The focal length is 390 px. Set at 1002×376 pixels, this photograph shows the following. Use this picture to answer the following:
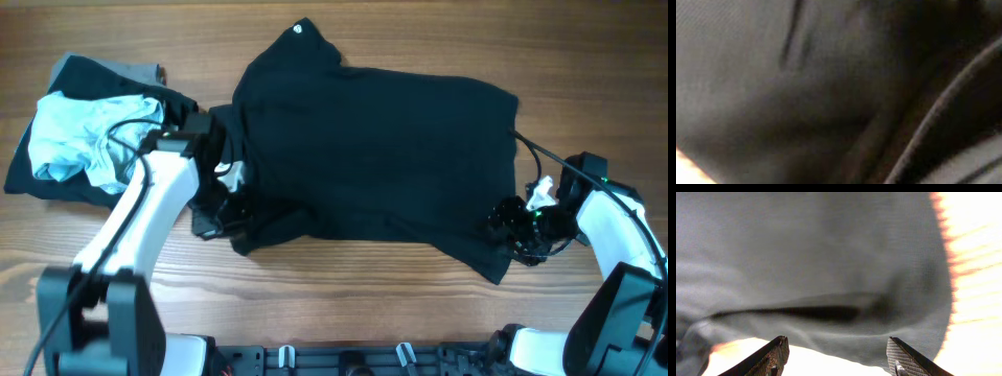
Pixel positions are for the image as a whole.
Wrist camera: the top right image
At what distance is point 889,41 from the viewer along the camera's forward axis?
15.6 centimetres

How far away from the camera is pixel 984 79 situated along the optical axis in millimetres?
171

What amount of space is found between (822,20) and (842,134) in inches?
1.94

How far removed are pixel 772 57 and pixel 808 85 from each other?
0.020 meters

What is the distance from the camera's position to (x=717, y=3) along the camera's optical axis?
124mm

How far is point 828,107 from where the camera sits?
162mm

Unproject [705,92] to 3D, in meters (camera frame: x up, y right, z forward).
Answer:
(0.000, -0.049, 0.140)

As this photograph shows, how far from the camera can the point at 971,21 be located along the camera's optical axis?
0.523 feet

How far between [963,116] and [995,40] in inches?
1.31

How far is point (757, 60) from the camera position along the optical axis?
0.139 meters

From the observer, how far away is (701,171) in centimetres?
16.1

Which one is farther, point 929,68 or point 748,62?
point 929,68

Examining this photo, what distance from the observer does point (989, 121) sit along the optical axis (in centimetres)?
17.2

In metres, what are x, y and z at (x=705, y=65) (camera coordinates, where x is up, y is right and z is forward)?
(0.009, -0.046, 0.134)

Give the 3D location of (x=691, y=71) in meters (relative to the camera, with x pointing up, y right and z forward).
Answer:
(0.007, -0.051, 0.134)

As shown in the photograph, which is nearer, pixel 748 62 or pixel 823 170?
pixel 748 62

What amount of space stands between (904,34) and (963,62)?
2.6cm

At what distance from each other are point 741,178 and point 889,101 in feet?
0.235

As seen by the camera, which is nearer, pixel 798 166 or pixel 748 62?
pixel 748 62

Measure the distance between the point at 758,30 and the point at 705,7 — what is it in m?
0.019

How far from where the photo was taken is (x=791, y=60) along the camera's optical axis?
0.473 ft
